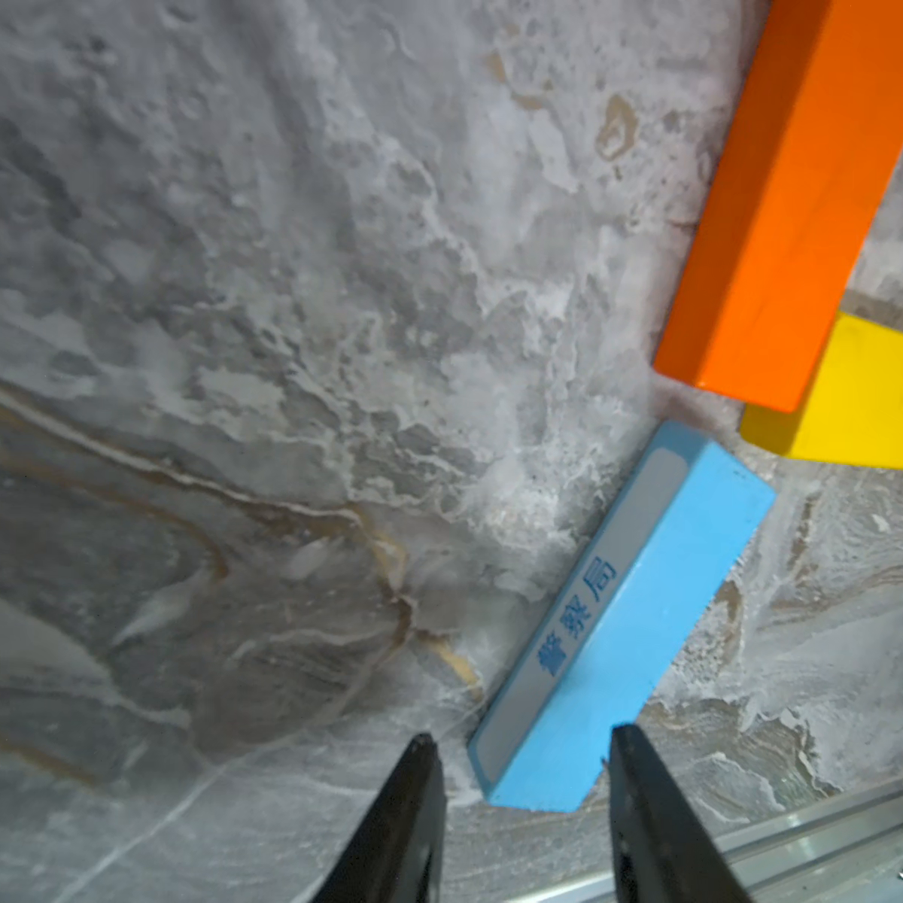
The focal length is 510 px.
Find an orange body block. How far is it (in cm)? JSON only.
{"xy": [843, 64], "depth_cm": 8.1}
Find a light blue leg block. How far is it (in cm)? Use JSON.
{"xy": [692, 506], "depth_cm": 10.2}
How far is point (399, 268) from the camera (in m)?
0.077
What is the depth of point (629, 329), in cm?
9.8
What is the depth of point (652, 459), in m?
0.106
